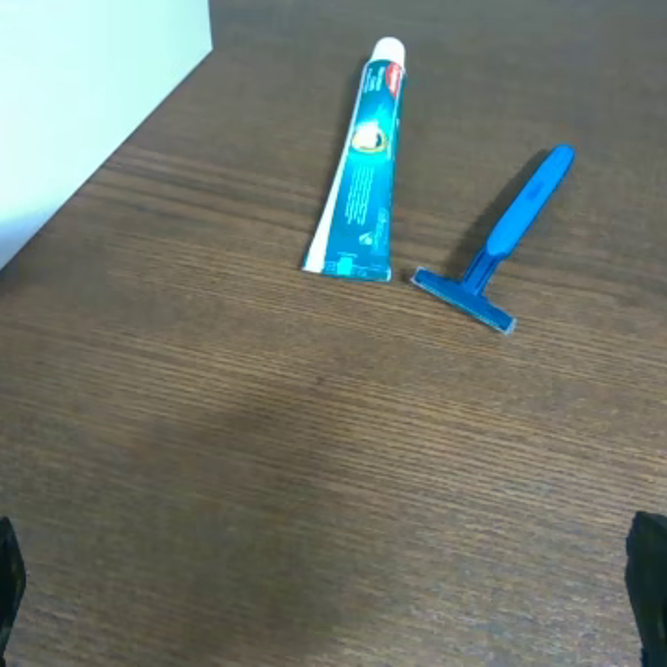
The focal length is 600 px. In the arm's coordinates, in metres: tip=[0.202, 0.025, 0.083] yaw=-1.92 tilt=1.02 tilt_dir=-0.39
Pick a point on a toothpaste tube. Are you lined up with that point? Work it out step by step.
Toothpaste tube: at (349, 247)
Where the gripper would land if it went straight down: (290, 633)
Offset right in the picture ≈ 0.020 m
Offset up in the picture ≈ 0.139 m
Picture right, in the arm's axes = (cos(yaw), sin(yaw)) = (cos(-1.92), sin(-1.92)) = (-0.342, -0.940)
Picture up, in the arm's axes = (-sin(yaw), cos(yaw)) = (0.940, -0.342)
Move = offset right × picture right + offset up × picture up = 0.020 × (-0.342, -0.940) + 0.139 × (0.940, -0.342) = (0.124, -0.066) m
New position = tip + move = (0.202, 0.025) + (0.124, -0.066) = (0.326, -0.041) m
Distance to move = √(0.124² + (-0.066)²) = 0.140 m
Lined up (within 0.02 m)? 0.140 ≥ 0.02, so no
